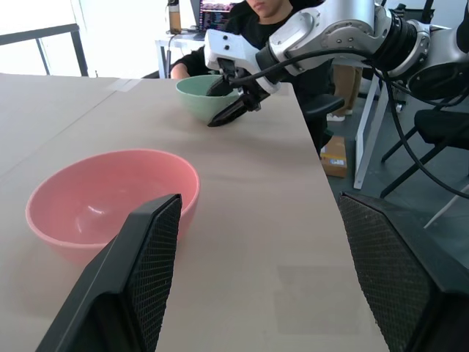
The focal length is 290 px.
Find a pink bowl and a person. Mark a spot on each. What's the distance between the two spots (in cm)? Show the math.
Pink bowl: at (110, 199), depth ≈ 30.2 cm
Person: at (271, 15), depth ≈ 89.6 cm
Offset in the image plane ≈ 58.3 cm
Depth offset = 89.6 − 30.2 = 59.4 cm
Total distance = √(offset in the image plane² + depth offset²) = √(58.3² + 59.4²) = 83.2 cm
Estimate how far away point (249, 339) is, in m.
0.201
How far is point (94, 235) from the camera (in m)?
0.271
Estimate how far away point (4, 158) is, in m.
0.413
